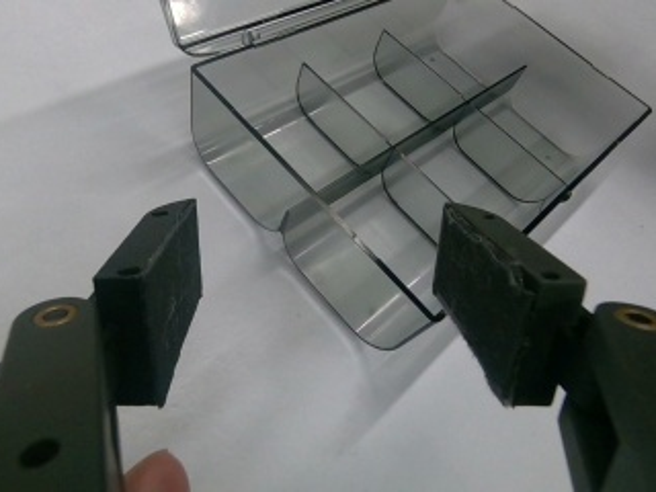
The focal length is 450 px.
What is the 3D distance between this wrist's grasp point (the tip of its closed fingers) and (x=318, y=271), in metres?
0.066

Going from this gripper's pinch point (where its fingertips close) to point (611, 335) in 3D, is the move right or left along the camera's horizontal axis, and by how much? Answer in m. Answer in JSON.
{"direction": "right", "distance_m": 0.046}

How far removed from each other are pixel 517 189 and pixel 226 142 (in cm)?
15.4

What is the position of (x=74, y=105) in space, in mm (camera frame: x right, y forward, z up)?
(-113, 189, 63)

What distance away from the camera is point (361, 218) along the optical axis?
200 millimetres

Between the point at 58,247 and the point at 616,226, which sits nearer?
the point at 58,247

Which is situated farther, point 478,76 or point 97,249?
point 478,76

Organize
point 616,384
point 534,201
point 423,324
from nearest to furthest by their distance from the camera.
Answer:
point 616,384
point 423,324
point 534,201

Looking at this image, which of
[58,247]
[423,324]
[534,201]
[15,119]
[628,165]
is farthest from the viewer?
[628,165]

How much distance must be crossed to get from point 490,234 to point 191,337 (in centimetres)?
10.9

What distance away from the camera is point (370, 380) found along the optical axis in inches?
6.54

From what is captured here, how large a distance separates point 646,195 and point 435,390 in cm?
19.6

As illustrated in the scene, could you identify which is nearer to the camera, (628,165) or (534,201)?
(534,201)

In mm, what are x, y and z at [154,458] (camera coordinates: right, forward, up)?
(-46, 114, -56)

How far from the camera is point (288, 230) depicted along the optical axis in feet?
0.550

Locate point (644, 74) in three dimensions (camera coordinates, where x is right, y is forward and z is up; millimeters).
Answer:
(232, 347, 126)

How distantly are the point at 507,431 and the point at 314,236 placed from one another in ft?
0.339

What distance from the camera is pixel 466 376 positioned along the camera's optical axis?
17.8 cm

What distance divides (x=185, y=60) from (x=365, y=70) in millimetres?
99

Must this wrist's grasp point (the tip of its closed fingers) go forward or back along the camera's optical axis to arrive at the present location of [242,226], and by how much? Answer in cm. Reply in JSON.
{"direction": "forward", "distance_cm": 7.5}

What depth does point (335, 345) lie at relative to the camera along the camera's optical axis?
0.554ft

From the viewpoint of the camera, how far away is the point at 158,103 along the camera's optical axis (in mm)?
203

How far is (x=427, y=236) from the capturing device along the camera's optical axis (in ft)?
0.674

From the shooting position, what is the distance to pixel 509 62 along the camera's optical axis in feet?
0.850

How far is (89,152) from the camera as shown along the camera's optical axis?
0.179 m

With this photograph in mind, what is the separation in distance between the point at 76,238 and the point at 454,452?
0.158 m

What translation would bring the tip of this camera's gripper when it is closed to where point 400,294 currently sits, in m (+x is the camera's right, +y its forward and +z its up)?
(0.026, 0.031, -0.019)
